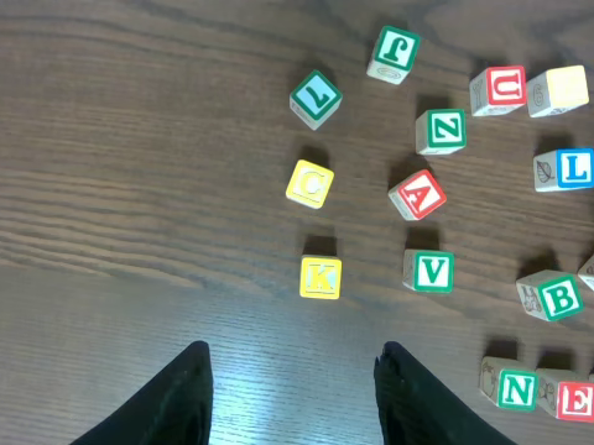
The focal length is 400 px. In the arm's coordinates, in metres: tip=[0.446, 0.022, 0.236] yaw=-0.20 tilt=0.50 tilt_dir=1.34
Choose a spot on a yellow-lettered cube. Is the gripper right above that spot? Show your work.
Yellow-lettered cube: pixel (311, 178)
Where the gripper would land: (284, 275)
Offset right in the image ≈ 0.019 m
Offset up in the image ≈ 0.076 m
Image right, in the arm's axes = (cos(yaw), sin(yaw)) = (cos(-0.20), sin(-0.20)) = (0.980, -0.199)
Image up, in the arm's axes = (-sin(yaw), cos(yaw)) = (0.199, 0.980)
Move = offset right · image right + offset up · image up = 0.019 · (0.980, -0.199) + 0.076 · (0.199, 0.980) = (0.034, 0.071) m
New position = tip + move = (0.446, 0.022) + (0.034, 0.071) = (0.480, 0.093) m
Distance to move = √(0.034² + 0.071²) = 0.079 m
Lined up (within 0.02 m)? 0.079 ≥ 0.02, so no
